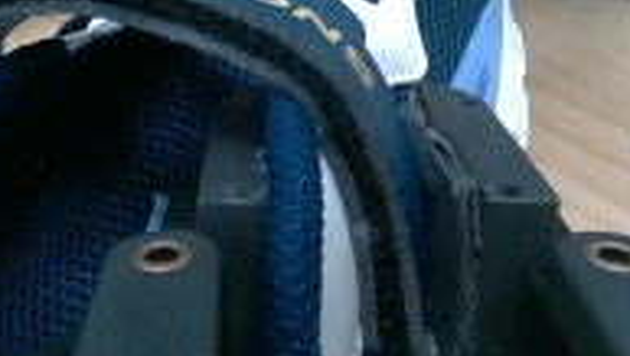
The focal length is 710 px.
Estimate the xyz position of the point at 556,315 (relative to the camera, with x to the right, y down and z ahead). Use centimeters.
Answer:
(2.3, 1.3, 7.2)

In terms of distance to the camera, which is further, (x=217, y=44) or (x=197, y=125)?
(x=197, y=125)

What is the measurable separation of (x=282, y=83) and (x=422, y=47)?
0.038 metres

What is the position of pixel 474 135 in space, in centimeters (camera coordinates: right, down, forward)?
(1.9, -0.5, 8.7)

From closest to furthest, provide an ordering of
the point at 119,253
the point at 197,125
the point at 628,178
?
the point at 119,253 < the point at 197,125 < the point at 628,178

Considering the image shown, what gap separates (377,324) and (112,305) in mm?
36

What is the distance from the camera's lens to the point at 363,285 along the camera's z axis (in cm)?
8.7

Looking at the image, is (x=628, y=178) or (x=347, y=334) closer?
(x=347, y=334)

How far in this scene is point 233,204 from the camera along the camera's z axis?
0.242 ft

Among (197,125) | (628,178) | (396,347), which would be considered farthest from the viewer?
(628,178)

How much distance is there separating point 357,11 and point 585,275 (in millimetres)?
52

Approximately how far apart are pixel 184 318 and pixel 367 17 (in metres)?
0.060

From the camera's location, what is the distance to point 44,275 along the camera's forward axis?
0.096 m

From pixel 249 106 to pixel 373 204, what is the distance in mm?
21

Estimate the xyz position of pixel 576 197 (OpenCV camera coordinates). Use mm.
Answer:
(68, 5, 191)

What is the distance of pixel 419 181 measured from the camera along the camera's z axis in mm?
88

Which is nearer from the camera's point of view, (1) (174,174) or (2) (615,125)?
(1) (174,174)

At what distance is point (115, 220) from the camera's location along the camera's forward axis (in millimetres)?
102

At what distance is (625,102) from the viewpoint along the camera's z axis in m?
0.204

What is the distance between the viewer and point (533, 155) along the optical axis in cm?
20.1

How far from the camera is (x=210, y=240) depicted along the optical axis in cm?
7.4

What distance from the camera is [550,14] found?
0.229 m

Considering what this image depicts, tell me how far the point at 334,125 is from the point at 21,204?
0.150ft
